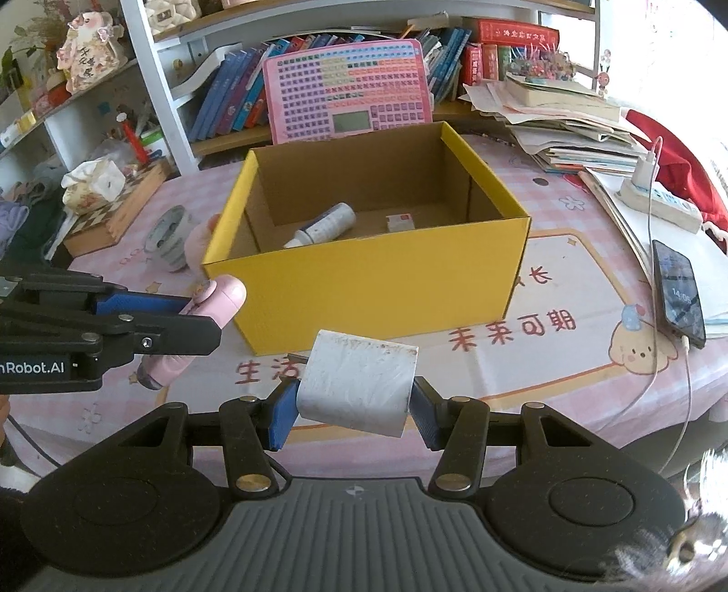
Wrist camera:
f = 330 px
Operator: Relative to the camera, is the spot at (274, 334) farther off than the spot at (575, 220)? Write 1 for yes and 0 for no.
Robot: 0
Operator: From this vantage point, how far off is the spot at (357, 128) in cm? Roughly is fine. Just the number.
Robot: 60
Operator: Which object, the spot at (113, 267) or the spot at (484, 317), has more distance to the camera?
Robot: spot at (113, 267)
